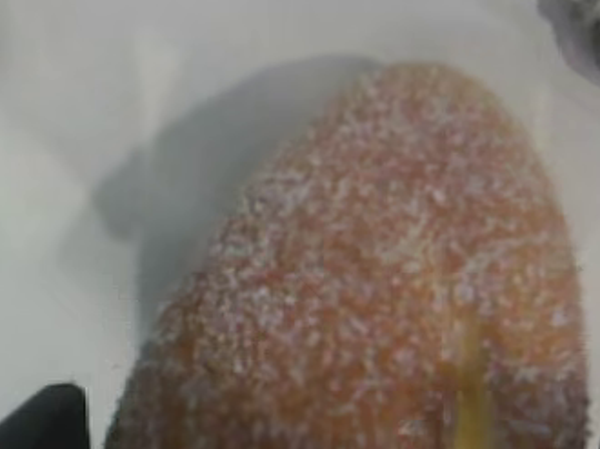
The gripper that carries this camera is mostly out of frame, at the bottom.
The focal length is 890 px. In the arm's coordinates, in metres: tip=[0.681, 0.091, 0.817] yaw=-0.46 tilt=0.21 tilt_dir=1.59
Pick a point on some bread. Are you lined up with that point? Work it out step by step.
Bread: pixel (355, 389)
Spot straight below the gripper: (345, 447)
Gap right in the picture ≈ 0.003 m
Gap up in the picture ≈ 0.017 m
Picture right, in the arm's axes = (cos(yaw), sin(yaw)) = (cos(-0.46), sin(-0.46)) = (0.896, -0.444)
Picture up, in the arm's axes = (-sin(yaw), cos(yaw)) = (0.444, 0.896)
Move = gap right × picture right + gap up × picture up = 0.003 × (0.896, -0.444) + 0.017 × (0.444, 0.896) = (0.010, 0.014) m
New position = tip + move = (0.681, 0.091) + (0.010, 0.014) = (0.691, 0.105) m
Length of the move = √(0.010² + 0.014²) = 0.017 m
Lined up (within 0.02 m)? 0.017 < 0.02, so yes
